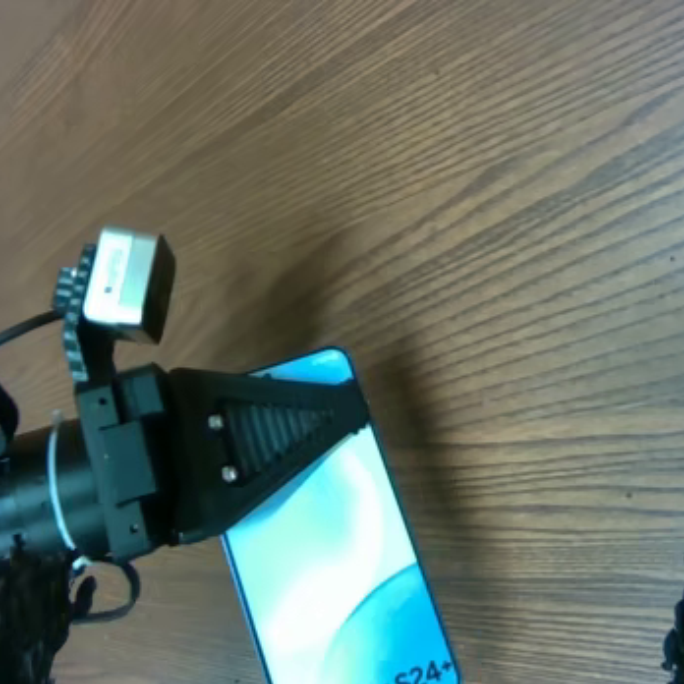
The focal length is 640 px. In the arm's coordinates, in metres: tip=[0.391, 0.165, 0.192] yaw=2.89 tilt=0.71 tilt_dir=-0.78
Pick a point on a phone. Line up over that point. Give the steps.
Phone: pixel (354, 649)
Spot straight below the gripper: (679, 401)
Error right in the picture ≈ -0.104 m
Error up in the picture ≈ -0.105 m
Picture right, in the arm's axes = (cos(yaw), sin(yaw)) = (cos(2.89), sin(2.89)) = (-0.969, 0.249)
Picture up, in the arm's axes = (-sin(yaw), cos(yaw)) = (-0.249, -0.969)
Move = error right · picture right + error up · picture up = -0.104 · (-0.969, 0.249) + (-0.105) · (-0.249, -0.969) = (0.127, 0.076) m
Target = tip + move = (0.391, 0.165) + (0.127, 0.076) = (0.518, 0.241) m
Distance to move = √(0.127² + 0.076²) = 0.148 m
Lined up already (within 0.02 m)? 0.148 ≥ 0.02, so no
